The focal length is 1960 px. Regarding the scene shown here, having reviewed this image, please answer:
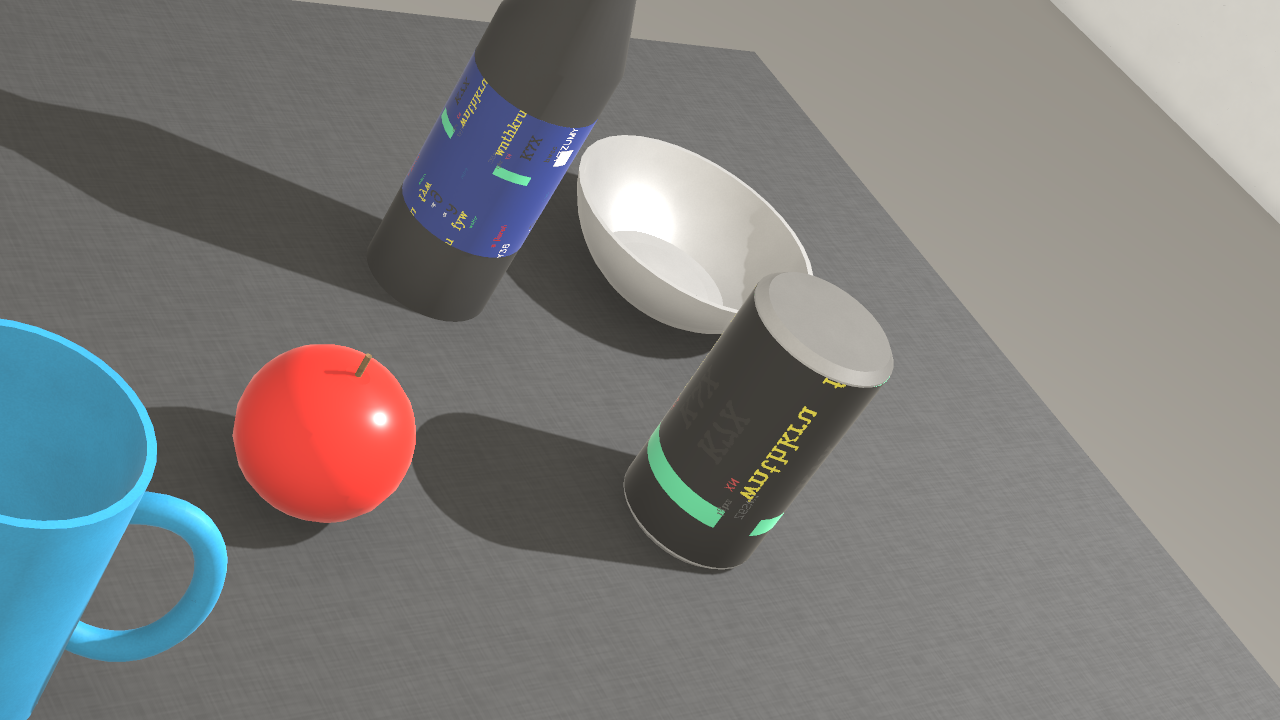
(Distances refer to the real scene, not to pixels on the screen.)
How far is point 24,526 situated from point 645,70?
2.271ft

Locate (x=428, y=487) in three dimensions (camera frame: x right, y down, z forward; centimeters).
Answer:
(-8.6, 5.2, 79.5)

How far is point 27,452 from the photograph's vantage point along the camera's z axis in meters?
0.616

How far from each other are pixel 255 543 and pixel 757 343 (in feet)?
0.695

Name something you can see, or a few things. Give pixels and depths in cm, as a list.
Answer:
- bowl (679, 231): 102.7 cm

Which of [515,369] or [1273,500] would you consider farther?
[1273,500]

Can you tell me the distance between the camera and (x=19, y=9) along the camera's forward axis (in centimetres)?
89.8

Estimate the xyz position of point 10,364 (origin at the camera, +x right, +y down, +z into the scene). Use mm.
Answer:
(-191, 1, 596)

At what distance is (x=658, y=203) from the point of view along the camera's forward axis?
1.024 m

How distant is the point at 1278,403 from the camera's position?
3366 millimetres

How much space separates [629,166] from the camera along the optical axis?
1010 mm

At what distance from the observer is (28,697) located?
601mm

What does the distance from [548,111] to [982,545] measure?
323 mm

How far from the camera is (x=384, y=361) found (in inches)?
33.11

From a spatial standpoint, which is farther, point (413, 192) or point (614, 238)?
point (614, 238)

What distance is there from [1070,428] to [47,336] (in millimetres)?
2482

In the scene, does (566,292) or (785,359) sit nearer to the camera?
(785,359)

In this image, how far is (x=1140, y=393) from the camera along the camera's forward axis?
3.131m
